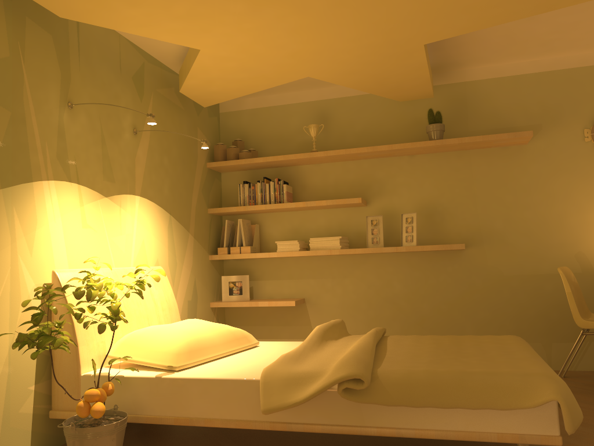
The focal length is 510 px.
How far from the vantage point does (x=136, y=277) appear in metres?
3.19

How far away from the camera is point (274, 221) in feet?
15.0

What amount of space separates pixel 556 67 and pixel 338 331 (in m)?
2.73

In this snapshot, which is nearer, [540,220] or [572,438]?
[572,438]

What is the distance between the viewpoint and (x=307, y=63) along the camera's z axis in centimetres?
330

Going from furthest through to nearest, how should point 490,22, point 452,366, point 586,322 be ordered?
point 586,322
point 490,22
point 452,366

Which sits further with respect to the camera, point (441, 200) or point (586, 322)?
point (441, 200)

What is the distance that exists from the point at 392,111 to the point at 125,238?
242 cm

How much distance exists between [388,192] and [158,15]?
2383 mm

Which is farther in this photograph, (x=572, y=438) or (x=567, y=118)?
(x=567, y=118)

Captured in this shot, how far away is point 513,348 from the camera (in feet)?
8.24

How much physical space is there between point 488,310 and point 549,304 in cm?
44

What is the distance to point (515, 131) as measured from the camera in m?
4.06

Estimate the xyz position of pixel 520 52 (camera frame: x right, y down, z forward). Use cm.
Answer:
(169, -129, 389)

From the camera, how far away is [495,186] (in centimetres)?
408

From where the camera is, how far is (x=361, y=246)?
4.34m

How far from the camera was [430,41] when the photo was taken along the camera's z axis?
9.98 feet

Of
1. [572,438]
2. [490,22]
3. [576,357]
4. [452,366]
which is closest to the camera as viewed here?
[452,366]

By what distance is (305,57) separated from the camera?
320cm

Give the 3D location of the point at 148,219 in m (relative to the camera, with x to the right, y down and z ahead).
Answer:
(-1.02, -0.02, 3.52)

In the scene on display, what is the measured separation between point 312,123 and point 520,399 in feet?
10.2

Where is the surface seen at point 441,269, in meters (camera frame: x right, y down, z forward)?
(1.17, 0.37, 4.15)

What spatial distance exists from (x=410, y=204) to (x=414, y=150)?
1.46 feet
